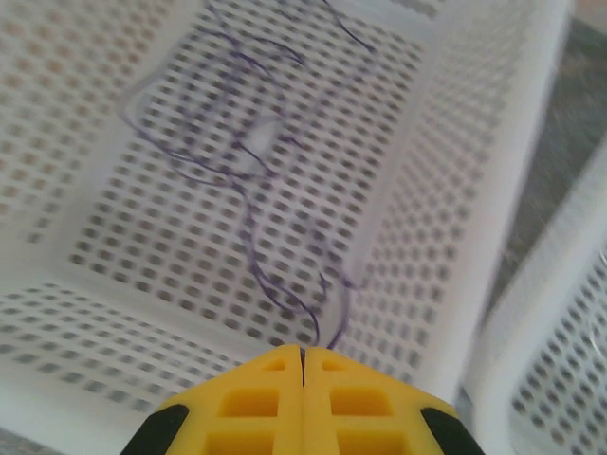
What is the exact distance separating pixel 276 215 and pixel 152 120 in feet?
0.364

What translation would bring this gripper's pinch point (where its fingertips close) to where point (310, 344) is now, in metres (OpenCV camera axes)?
(0.007, 0.042, 0.152)

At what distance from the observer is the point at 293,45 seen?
28.4cm

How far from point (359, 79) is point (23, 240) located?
0.821ft

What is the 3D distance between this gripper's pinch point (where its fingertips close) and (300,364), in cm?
1.4

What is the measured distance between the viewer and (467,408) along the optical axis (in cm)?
14.9

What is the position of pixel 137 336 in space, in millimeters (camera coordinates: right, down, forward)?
(-90, 61, 208)

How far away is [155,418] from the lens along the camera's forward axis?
0.200 ft

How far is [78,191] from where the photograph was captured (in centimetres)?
24.0

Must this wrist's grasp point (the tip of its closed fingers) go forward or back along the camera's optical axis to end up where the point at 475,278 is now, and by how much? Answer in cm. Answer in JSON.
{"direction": "forward", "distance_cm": 6.5}

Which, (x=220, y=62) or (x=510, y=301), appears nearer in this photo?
(x=510, y=301)

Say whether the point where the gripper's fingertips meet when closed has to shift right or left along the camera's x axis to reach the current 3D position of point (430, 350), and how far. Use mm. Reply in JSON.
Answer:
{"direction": "right", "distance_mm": 55}

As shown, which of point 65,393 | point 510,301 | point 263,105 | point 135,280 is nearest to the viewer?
point 65,393

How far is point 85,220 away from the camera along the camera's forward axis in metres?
0.246

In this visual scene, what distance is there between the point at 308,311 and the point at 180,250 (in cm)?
9.5

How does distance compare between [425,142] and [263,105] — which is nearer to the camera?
[425,142]

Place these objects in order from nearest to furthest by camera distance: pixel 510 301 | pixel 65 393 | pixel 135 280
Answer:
pixel 65 393 < pixel 510 301 < pixel 135 280

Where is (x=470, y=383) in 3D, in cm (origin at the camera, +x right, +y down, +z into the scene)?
(7.0, 6.3, 15.1)

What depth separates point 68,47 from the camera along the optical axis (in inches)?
7.66

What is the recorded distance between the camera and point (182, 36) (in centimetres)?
25.9

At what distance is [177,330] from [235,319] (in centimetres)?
3.7

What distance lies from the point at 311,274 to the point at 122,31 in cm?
18.8

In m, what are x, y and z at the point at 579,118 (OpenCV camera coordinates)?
(0.220, -0.086, 0.290)

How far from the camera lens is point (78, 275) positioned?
0.780 feet

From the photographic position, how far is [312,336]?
24.7 centimetres

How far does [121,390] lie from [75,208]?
0.137 m
